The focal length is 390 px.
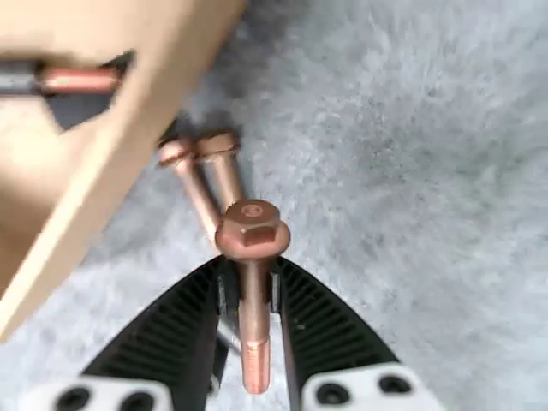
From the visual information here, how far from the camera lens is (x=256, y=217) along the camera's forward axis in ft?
0.372

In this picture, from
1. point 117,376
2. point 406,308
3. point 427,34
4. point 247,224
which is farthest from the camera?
point 406,308

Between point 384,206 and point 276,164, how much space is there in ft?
0.173

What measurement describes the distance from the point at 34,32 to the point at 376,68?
14.6 cm

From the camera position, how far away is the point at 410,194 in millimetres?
175

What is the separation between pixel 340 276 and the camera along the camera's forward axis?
0.191m

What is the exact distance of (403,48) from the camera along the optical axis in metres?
0.156

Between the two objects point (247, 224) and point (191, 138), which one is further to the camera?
point (191, 138)

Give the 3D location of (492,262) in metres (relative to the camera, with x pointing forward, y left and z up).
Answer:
(0.183, -0.107, -0.029)

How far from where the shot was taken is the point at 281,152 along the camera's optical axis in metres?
0.174

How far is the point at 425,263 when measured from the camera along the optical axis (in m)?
0.185

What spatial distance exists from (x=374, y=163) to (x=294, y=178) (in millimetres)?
36

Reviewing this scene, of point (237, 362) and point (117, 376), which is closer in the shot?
point (117, 376)

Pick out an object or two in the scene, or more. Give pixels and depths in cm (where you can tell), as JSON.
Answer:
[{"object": "copper bolt", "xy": [251, 233], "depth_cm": 11.0}, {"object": "cardboard box", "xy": [102, 163]}]

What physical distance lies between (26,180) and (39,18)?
7.8 cm

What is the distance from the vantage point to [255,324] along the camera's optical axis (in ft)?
0.438

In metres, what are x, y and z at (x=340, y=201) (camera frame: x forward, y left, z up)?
(0.179, -0.036, -0.001)

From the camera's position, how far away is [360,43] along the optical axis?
157mm
